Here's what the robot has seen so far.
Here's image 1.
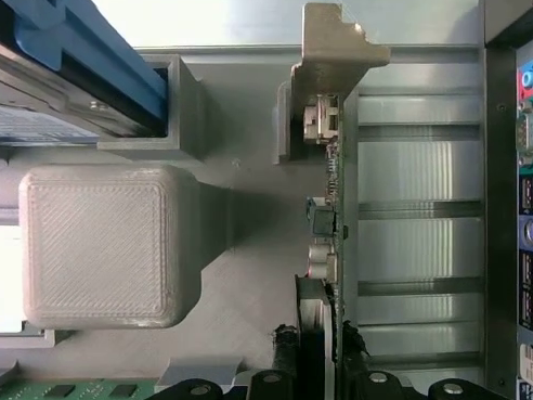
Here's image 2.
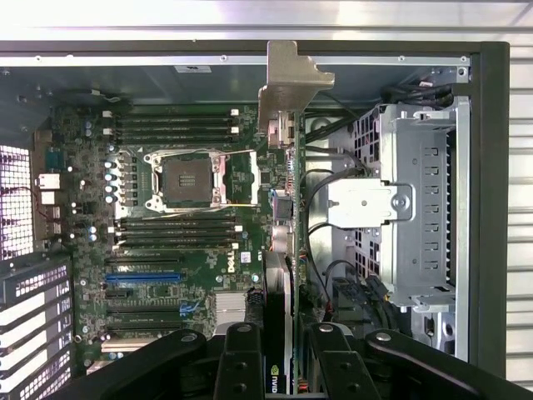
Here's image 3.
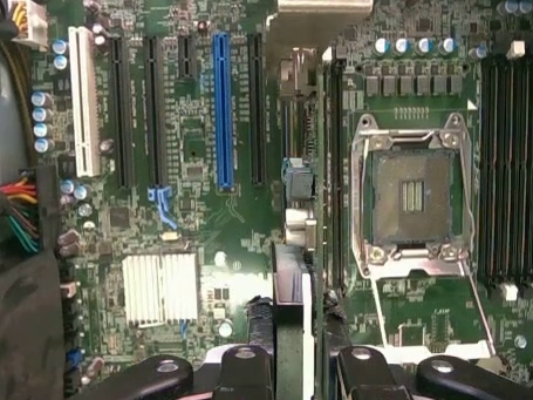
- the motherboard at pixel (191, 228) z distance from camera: 28.8 cm
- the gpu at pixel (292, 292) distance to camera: 13.8 cm
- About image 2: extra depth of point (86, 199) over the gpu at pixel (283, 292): 25.9 cm
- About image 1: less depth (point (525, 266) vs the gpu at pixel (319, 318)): the gpu at pixel (319, 318)
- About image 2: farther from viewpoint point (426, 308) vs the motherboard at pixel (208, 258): the motherboard at pixel (208, 258)
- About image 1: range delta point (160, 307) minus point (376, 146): -14.4 cm
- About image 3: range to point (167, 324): 29.4 cm
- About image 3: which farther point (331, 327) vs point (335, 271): point (335, 271)
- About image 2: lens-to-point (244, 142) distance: 39.5 cm
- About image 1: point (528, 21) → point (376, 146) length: 8.4 cm
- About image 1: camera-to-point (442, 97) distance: 21.4 cm
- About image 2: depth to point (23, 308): 31.2 cm
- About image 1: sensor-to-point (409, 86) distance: 21.5 cm
